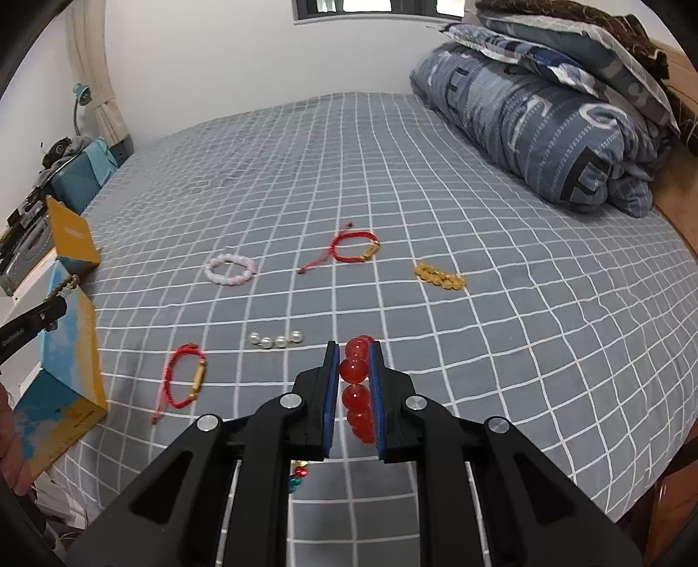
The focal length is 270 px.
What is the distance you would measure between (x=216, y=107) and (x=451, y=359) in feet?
4.271

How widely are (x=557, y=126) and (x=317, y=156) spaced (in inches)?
21.92

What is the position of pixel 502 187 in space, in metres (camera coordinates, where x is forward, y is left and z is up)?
(0.473, -0.303, 0.201)

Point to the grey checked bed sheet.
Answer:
[349,175]

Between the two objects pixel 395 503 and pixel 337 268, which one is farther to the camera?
pixel 337 268

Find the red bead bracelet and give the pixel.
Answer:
[359,386]

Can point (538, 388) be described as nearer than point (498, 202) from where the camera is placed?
Yes

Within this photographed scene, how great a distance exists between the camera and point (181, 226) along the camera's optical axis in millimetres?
453

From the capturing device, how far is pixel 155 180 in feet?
2.241

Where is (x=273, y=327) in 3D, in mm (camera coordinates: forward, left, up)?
(273, 88, -45)

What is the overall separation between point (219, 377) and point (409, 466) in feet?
0.645

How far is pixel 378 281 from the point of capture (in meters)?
0.311

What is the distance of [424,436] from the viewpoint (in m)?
0.060

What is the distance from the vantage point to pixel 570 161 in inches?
12.10

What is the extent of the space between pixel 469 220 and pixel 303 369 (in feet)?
1.049

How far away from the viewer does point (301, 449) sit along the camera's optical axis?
0.199 ft

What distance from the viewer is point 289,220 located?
420 mm

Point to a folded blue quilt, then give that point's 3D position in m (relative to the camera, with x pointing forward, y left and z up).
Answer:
[537,114], at (0.342, -0.340, 0.321)

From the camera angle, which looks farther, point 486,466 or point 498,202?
point 498,202

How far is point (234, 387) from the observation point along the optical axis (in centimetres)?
22.8
